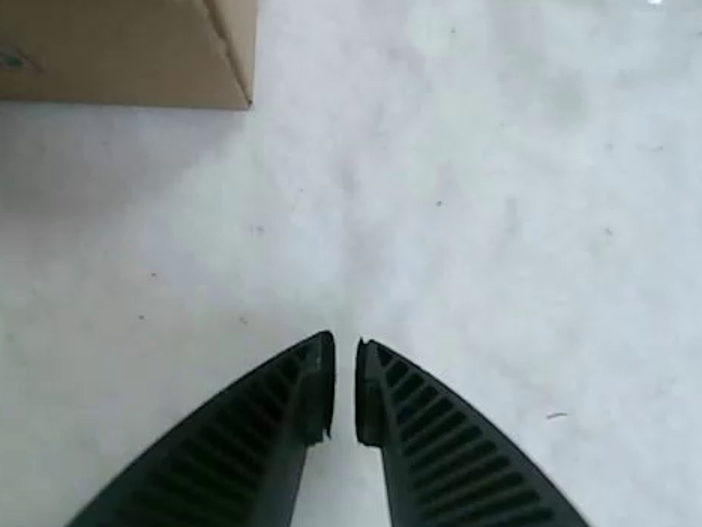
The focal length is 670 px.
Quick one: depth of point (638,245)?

roughly 0.155 meters

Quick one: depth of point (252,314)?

roughly 0.150 meters

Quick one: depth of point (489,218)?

roughly 0.154 meters

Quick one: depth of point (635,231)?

roughly 0.155 meters

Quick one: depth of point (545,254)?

roughly 0.154 meters

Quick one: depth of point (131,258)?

roughly 0.151 meters

